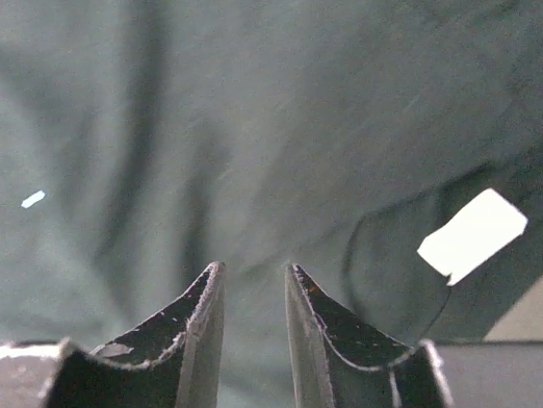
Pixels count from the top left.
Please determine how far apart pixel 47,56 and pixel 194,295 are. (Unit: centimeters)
13.4cm
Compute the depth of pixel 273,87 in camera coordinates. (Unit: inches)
6.3in
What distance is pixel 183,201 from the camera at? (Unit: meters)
0.185m
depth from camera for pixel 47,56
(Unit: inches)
6.9in
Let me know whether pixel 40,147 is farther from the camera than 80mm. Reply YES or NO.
YES
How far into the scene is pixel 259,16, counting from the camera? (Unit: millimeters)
153mm
